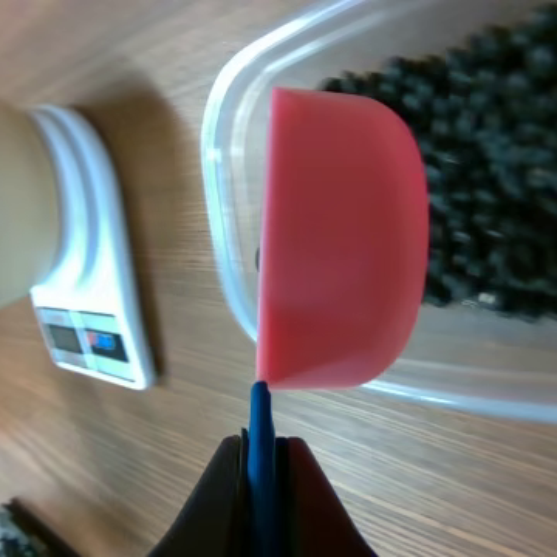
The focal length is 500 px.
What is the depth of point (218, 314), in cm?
32.0
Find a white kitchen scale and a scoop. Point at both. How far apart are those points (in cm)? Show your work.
White kitchen scale: at (84, 300), depth ≈ 39.0 cm
Scoop: at (345, 225), depth ≈ 10.5 cm
Difference in the image plane ≈ 16.1 cm
Depth difference = 39.0 − 10.5 = 28.5 cm
Total distance = √(difference in the image plane² + depth difference²) = √(16.1² + 28.5²) = 32.7 cm
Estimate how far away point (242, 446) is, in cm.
8.5
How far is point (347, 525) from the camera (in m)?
0.06
